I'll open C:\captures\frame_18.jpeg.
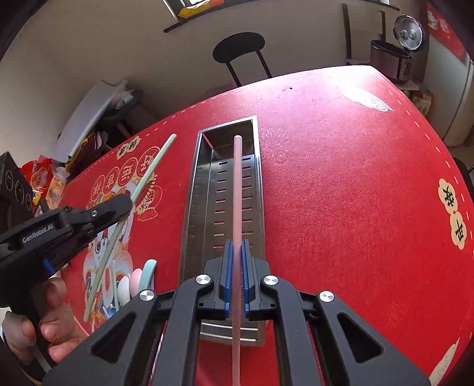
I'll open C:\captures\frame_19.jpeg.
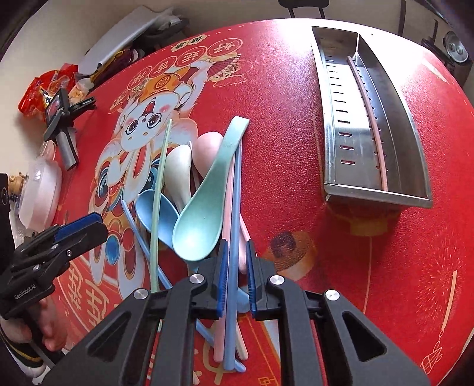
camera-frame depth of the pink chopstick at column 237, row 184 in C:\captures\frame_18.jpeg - 15cm
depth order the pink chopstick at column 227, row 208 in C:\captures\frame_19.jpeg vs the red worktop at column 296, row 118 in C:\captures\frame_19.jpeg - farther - the red worktop
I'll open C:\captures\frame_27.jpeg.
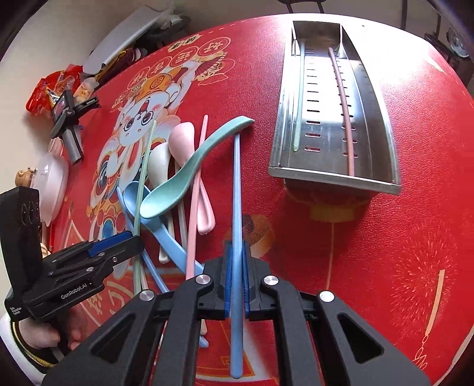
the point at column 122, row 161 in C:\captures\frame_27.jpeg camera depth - 25cm
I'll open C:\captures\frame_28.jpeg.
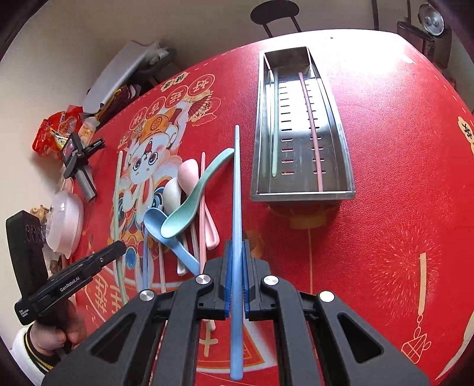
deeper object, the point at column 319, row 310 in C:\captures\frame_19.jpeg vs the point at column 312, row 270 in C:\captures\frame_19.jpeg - the point at column 312, row 270 in C:\captures\frame_19.jpeg
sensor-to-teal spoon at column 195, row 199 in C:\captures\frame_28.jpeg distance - 22cm
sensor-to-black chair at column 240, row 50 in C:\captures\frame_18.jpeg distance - 62cm
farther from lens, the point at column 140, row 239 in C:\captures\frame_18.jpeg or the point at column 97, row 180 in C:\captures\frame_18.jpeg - the point at column 97, row 180 in C:\captures\frame_18.jpeg
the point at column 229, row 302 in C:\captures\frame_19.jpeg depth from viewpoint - 12cm
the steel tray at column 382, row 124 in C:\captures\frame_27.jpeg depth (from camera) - 10cm
